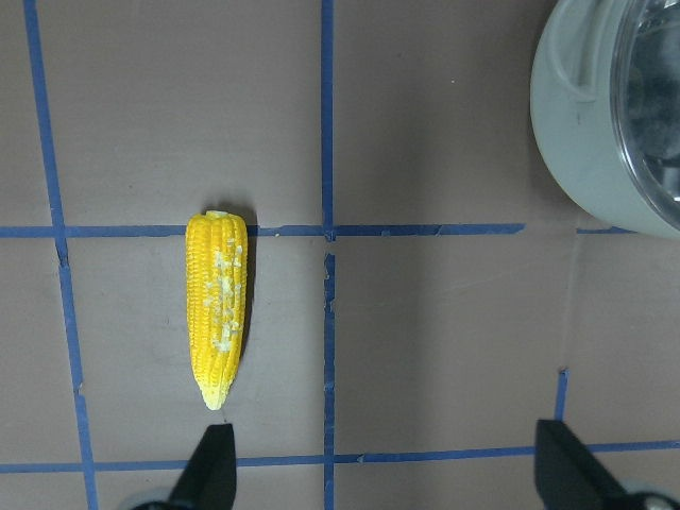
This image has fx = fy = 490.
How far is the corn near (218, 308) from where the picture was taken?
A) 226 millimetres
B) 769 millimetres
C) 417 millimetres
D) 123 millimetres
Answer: C
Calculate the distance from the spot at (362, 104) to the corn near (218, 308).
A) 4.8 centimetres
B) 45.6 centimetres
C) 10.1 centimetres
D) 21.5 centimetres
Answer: D
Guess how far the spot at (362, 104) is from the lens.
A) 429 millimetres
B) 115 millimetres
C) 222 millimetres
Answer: A
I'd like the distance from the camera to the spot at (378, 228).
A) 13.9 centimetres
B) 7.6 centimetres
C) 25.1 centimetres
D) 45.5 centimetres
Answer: D
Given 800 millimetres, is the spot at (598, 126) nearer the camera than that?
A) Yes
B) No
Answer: A
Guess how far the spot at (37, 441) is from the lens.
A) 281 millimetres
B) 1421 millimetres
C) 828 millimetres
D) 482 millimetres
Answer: D
